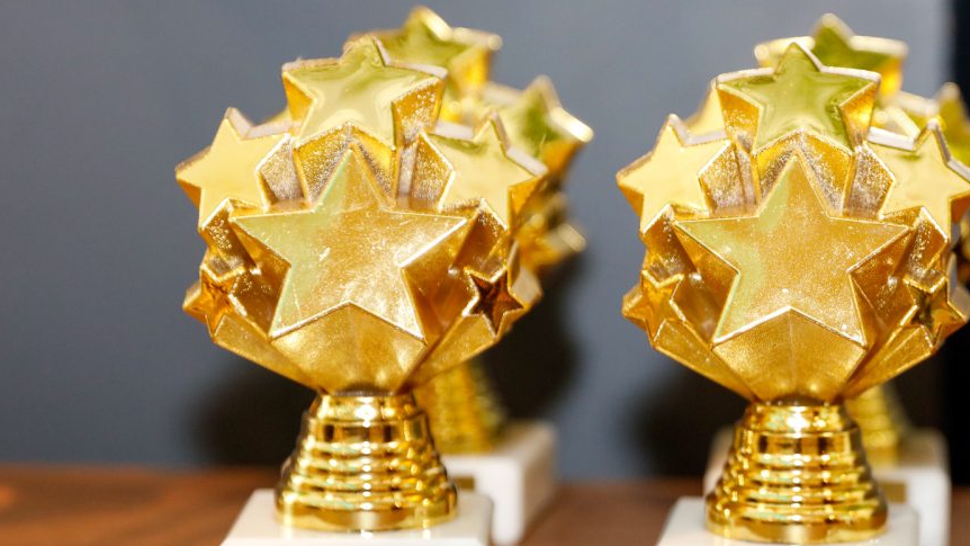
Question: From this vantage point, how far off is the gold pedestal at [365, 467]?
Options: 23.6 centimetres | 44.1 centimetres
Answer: 44.1 centimetres

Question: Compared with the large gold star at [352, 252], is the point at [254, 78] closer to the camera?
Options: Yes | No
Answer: No

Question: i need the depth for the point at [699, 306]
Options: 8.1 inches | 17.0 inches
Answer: 17.0 inches

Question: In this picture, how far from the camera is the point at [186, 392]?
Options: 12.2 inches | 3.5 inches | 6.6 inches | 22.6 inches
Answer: 22.6 inches

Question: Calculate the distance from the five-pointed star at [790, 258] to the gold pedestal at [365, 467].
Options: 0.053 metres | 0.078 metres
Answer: 0.078 metres

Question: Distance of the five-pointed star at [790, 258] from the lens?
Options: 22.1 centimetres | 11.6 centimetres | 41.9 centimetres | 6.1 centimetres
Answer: 41.9 centimetres

